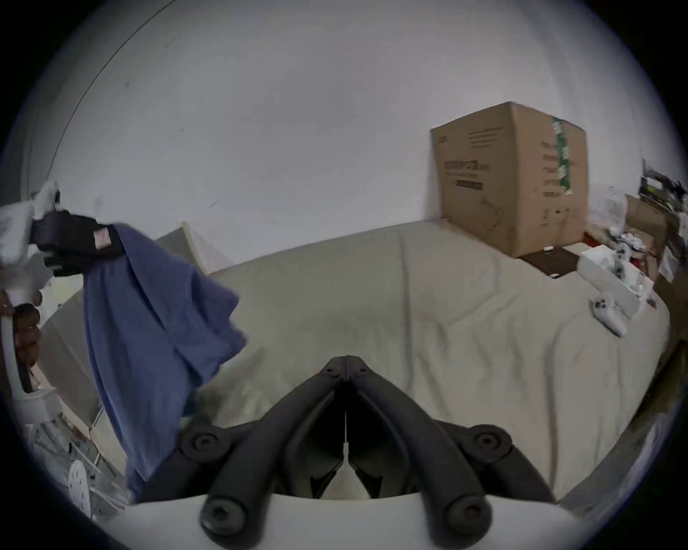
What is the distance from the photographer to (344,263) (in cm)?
75.9

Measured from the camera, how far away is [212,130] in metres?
0.779

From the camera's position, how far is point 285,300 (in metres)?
0.610

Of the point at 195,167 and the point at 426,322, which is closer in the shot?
the point at 426,322

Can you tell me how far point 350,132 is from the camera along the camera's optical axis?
2.791 feet

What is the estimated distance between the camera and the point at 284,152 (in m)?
0.885

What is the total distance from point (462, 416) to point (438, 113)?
1.248m

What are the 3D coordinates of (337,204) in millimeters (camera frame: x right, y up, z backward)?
(-36, 370, -1023)

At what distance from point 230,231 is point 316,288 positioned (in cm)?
78.0

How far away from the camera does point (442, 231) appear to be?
833 mm

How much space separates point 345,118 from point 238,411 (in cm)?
117.4

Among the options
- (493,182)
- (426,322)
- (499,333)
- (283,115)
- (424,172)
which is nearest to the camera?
(499,333)

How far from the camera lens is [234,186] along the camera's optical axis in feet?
3.104

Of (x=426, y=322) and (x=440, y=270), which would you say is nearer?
(x=426, y=322)

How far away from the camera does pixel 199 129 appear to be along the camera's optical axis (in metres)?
0.762

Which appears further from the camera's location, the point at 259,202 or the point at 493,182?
the point at 259,202

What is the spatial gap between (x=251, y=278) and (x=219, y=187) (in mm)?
592

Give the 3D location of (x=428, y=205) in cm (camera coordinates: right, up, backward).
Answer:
(46.8, 38.9, -103.1)

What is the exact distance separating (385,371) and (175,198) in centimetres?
144.2

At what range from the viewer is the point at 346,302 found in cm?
53.2

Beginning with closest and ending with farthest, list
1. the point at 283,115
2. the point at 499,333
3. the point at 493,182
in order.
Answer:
the point at 499,333
the point at 493,182
the point at 283,115

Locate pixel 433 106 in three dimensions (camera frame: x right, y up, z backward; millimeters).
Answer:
(472, 892, -760)

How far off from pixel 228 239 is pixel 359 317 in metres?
1.003
